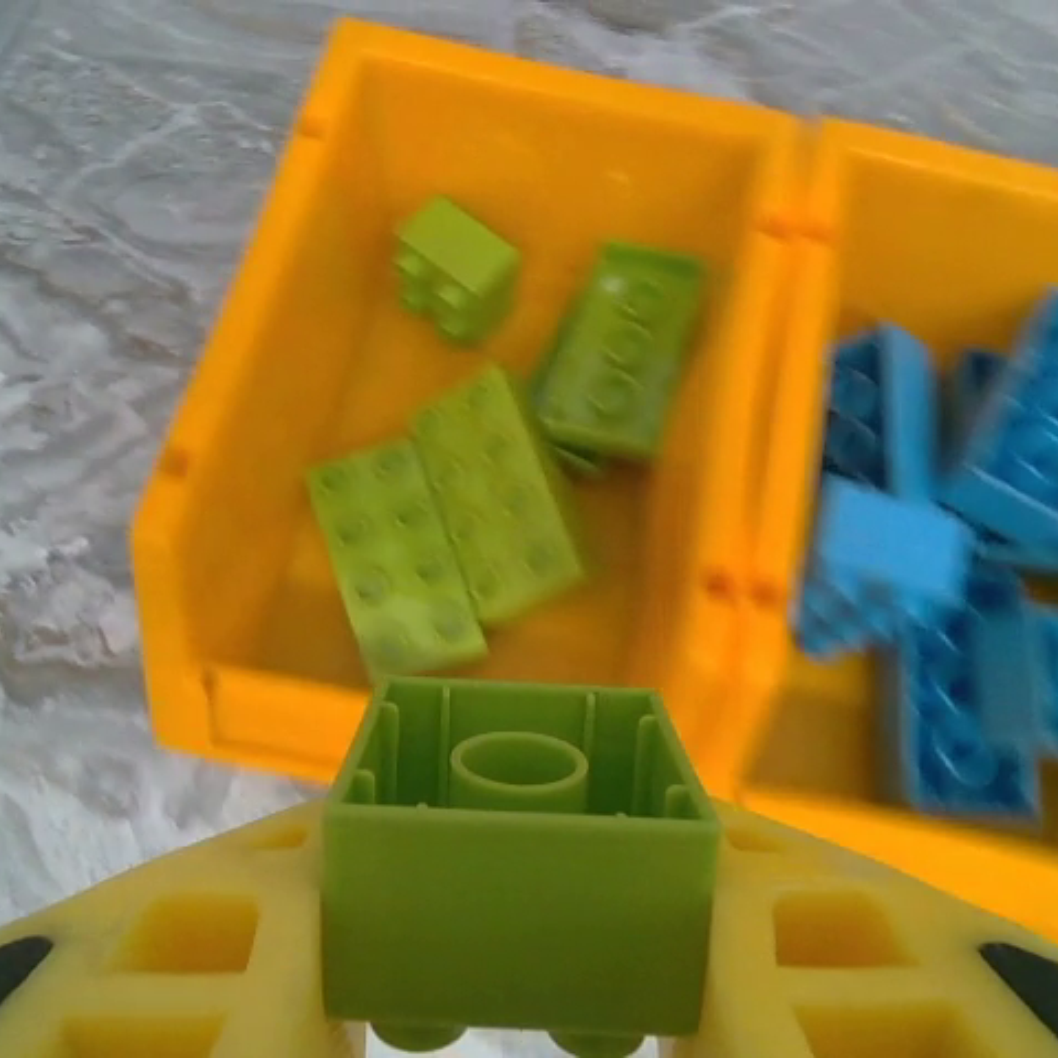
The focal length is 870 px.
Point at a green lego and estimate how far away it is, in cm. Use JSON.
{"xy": [523, 832], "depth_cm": 6.4}
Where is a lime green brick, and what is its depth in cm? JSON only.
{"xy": [371, 497], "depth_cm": 23.5}
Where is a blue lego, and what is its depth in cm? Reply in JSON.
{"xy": [1039, 474], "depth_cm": 21.3}
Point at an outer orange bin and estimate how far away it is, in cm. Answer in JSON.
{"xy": [567, 159], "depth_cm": 22.9}
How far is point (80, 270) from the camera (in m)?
0.280
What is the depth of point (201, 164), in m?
0.295
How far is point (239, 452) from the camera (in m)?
0.194
